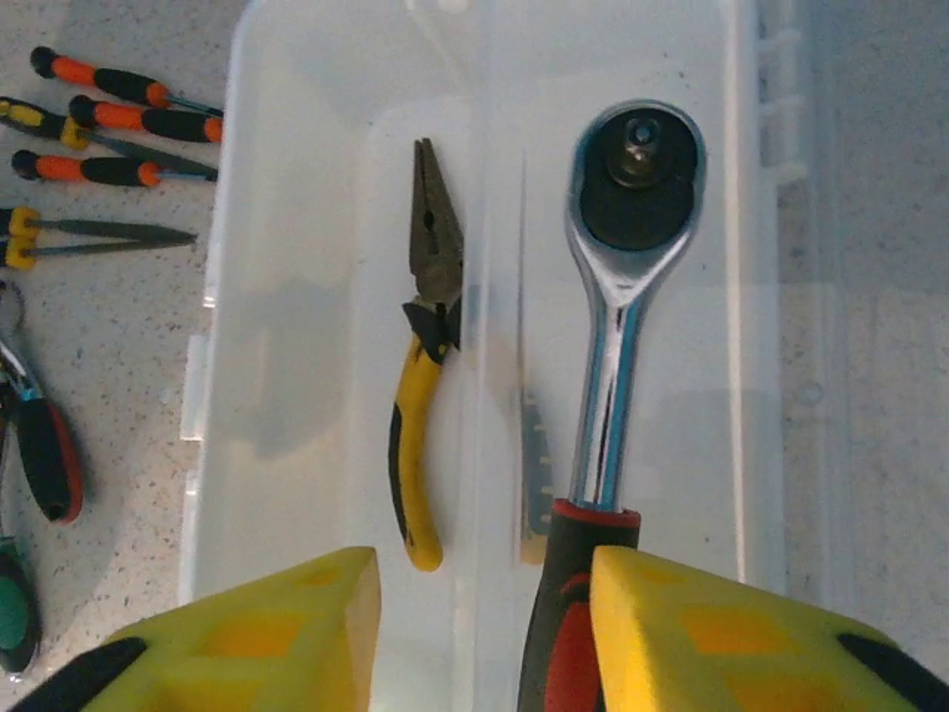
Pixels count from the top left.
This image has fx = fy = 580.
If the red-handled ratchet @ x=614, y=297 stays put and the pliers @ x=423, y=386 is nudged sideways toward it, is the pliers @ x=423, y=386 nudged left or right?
right

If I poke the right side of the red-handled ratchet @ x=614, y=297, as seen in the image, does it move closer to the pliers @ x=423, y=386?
yes

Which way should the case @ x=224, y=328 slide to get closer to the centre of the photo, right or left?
right

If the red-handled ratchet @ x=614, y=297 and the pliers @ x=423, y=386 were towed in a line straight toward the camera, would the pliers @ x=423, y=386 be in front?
no

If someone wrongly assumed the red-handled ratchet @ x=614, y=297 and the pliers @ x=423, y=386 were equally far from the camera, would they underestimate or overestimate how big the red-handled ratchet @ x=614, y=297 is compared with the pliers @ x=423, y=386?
overestimate

